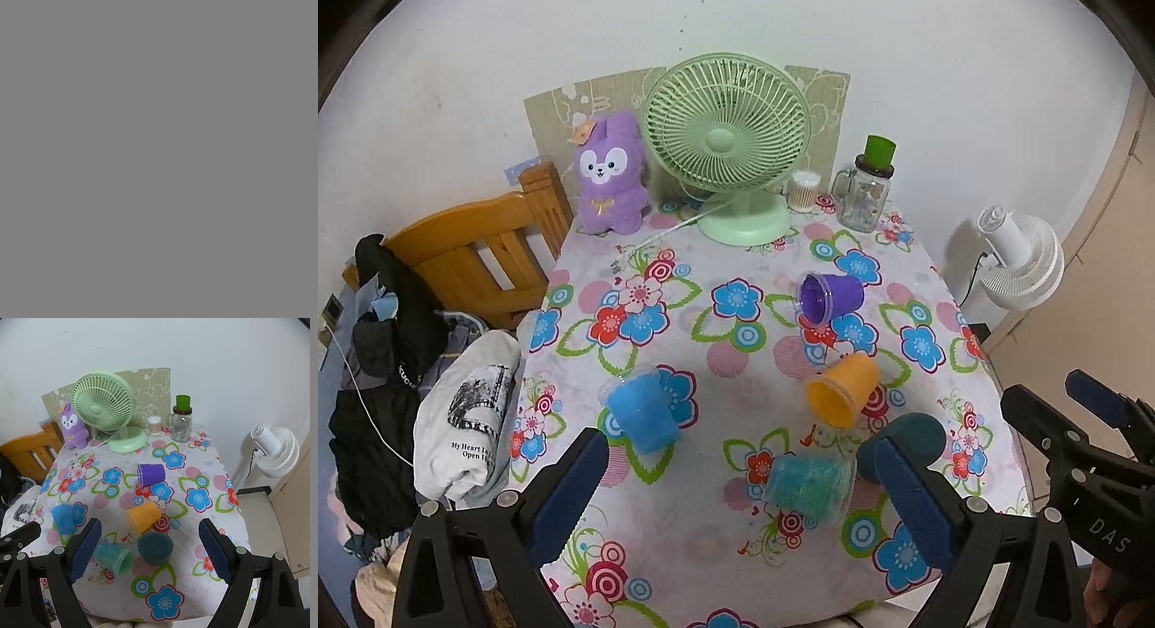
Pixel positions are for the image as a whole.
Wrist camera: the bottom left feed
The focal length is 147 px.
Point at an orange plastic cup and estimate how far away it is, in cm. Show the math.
Pixel: (143, 516)
Opposite edges: (139, 505), (149, 528)
Apparent size = sqrt((149 - 139)^2 + (528 - 505)^2) = 25 px
True size: about 6.0 cm
Depth = focal length * true size / apparent size = 147 * 6.0 / 25 = 35.3 cm
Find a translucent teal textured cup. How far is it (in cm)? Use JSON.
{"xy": [114, 558], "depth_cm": 26.5}
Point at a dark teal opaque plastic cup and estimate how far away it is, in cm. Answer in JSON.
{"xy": [155, 548], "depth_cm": 23.4}
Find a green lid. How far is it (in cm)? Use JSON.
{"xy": [183, 403], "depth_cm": 45.2}
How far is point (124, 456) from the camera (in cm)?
55.2
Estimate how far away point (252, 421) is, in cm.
61.5
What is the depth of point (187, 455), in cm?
52.7
